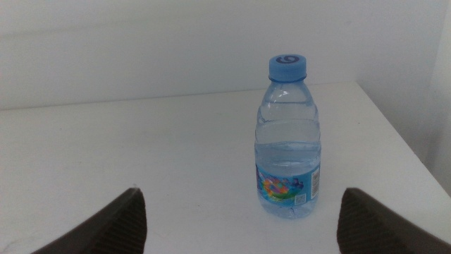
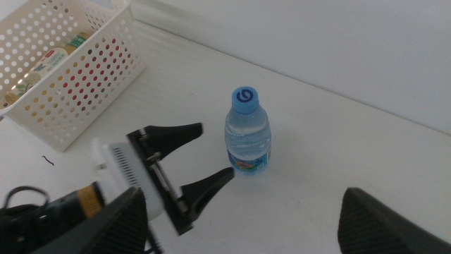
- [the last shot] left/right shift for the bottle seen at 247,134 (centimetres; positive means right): 2.0
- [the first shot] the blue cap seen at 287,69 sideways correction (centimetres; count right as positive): 4.2
